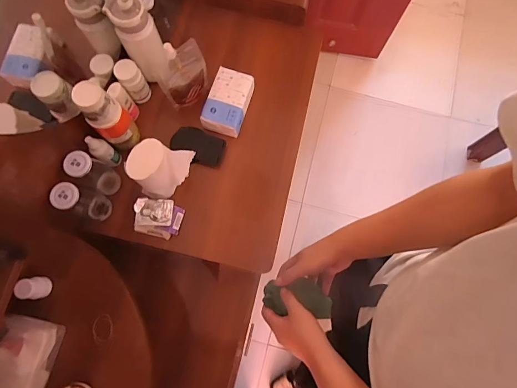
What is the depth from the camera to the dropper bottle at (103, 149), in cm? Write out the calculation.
Edges: (84, 138), (119, 164)
Physical size across the view ~ 9.7 cm
Size in pixels = sqrt((119 - 84)**2 + (164 - 138)**2) = 44 px
Focal length ~ 350 px
Distance = focal length * physical size / size in pixels = 350 * 9.7 / 44 = 77.2 cm
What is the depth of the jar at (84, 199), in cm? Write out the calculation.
Edges: (49, 192), (112, 211)
Physical size across the view ~ 13.5 cm
Size in pixels = sqrt((112 - 49)**2 + (211 - 192)**2) = 66 px
Distance = focal length * physical size / size in pixels = 350 * 13.5 / 66 = 71.6 cm
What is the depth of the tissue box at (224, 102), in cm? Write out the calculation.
Edges: (238, 71), (216, 132)
Physical size across the view ~ 15.8 cm
Size in pixels = sqrt((238 - 216)**2 + (132 - 71)**2) = 65 px
Distance = focal length * physical size / size in pixels = 350 * 15.8 / 65 = 85.1 cm
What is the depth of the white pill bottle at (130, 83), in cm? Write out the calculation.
Edges: (117, 61), (149, 100)
Physical size across the view ~ 11.7 cm
Size in pixels = sqrt((149 - 117)**2 + (100 - 61)**2) = 50 px
Distance = focal length * physical size / size in pixels = 350 * 11.7 / 50 = 81.9 cm
